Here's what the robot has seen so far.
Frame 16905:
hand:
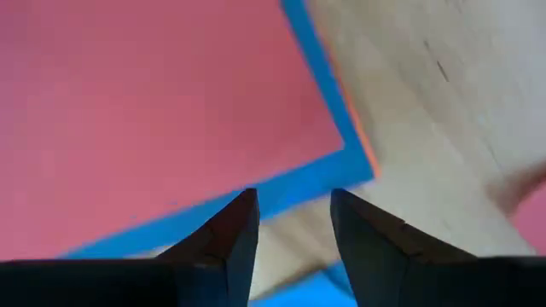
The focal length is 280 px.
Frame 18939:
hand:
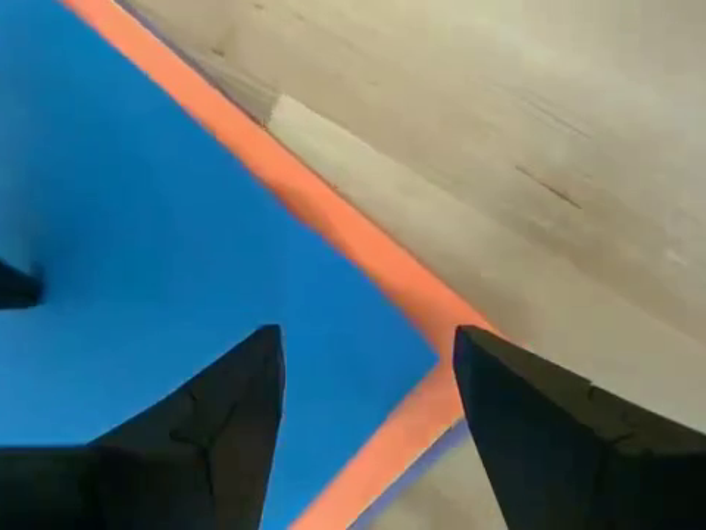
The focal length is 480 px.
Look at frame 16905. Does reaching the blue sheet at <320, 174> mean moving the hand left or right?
right
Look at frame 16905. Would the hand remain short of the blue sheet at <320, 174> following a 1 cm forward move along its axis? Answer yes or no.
yes
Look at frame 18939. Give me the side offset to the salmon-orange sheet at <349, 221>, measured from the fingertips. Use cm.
0.7 cm to the left
